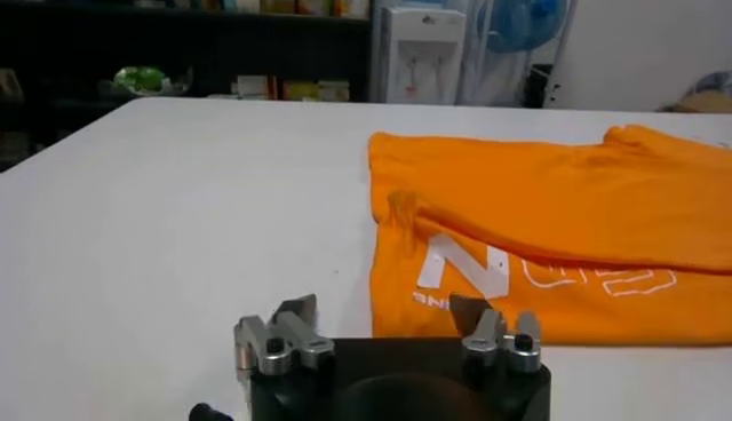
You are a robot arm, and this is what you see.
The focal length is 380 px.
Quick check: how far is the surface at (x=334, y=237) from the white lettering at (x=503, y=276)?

13.0cm.

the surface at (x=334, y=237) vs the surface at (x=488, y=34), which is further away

The surface at (x=488, y=34).

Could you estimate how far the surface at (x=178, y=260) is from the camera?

26.7cm.

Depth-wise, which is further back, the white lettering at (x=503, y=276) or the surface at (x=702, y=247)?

The surface at (x=702, y=247).

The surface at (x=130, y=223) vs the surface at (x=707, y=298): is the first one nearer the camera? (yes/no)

No.

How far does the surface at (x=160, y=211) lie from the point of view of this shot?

32.0cm.

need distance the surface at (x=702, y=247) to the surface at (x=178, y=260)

40.9cm.

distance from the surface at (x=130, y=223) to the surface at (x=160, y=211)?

2.5cm.

